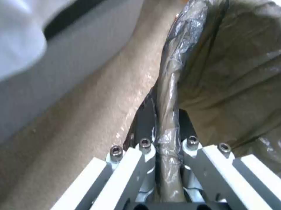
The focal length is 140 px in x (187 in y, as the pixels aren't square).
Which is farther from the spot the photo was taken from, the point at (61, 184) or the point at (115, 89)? the point at (115, 89)
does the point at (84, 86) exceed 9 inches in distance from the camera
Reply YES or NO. YES
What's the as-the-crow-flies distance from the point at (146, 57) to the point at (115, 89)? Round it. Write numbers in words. eight inches
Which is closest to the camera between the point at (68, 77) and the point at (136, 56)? the point at (68, 77)
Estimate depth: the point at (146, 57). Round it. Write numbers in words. twenty-four inches
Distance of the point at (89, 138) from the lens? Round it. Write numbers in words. fifteen inches
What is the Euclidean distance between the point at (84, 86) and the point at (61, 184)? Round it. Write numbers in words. eight inches
